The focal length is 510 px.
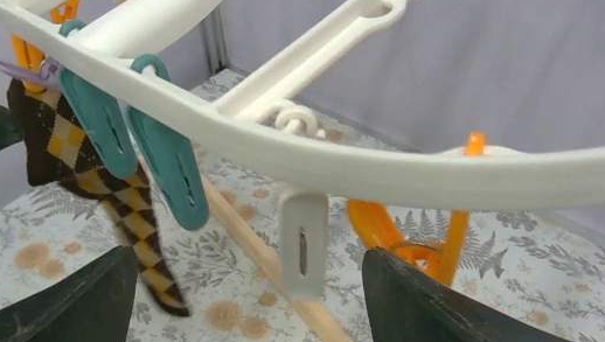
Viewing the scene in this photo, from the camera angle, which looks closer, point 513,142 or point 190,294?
point 190,294

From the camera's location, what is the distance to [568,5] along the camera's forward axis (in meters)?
0.545

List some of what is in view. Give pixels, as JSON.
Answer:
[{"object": "hanger", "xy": [452, 176]}]

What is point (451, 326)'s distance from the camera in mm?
88

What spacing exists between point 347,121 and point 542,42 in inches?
12.28

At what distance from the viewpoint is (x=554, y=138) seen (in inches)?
24.96

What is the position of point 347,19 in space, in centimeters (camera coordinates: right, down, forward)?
(1.4, -4.9, 17.0)

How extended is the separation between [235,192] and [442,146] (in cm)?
30.4

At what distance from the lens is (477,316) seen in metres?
0.094

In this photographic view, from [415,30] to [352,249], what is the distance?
292 mm

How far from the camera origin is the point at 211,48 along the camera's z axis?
94.0 centimetres

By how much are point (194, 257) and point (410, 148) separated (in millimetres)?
364

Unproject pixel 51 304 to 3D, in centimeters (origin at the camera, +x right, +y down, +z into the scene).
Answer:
(-4.8, 2.6, 9.1)

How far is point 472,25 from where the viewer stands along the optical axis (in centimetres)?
62.2

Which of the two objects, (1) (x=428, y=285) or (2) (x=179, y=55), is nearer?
(1) (x=428, y=285)

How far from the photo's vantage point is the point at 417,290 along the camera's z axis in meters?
0.107

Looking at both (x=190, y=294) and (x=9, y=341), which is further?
(x=190, y=294)

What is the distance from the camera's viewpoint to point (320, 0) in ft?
2.441
